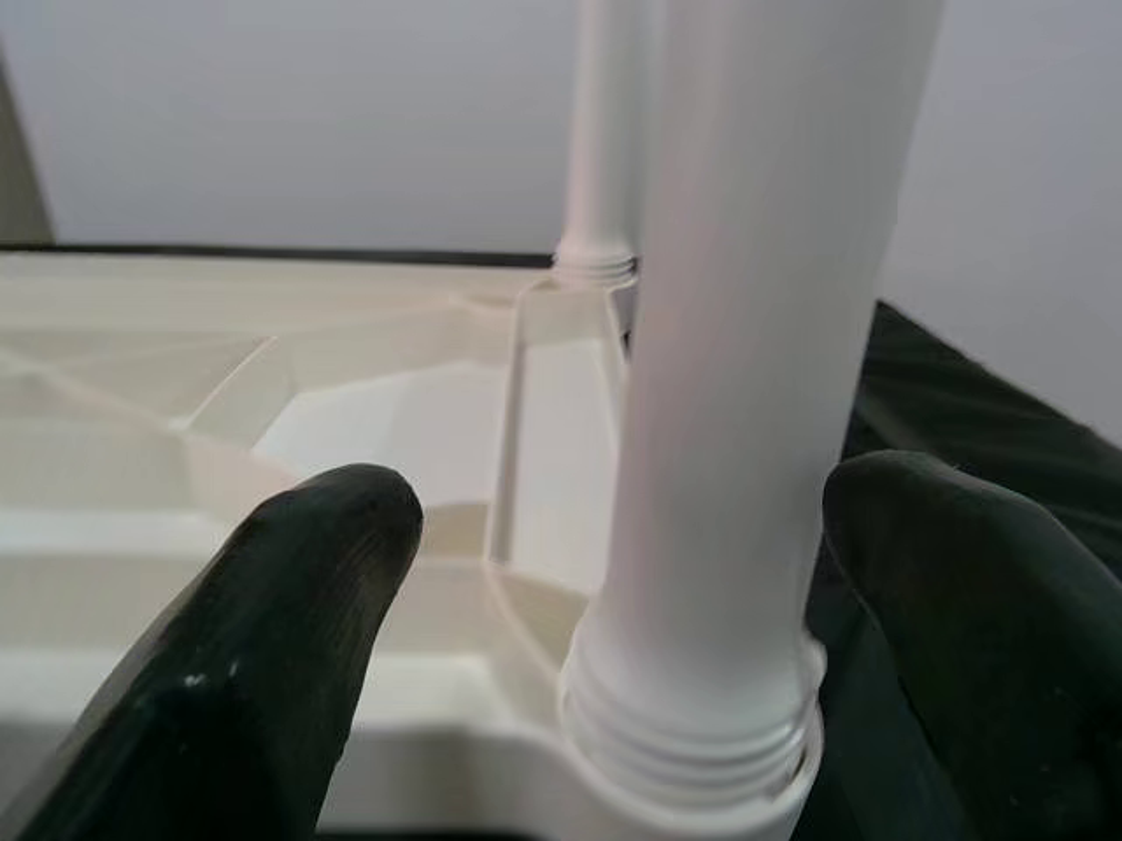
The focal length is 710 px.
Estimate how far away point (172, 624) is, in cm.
6.1
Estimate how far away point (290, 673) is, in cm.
6.2
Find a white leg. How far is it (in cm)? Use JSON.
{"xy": [789, 95], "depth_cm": 8.3}
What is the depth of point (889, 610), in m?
0.082
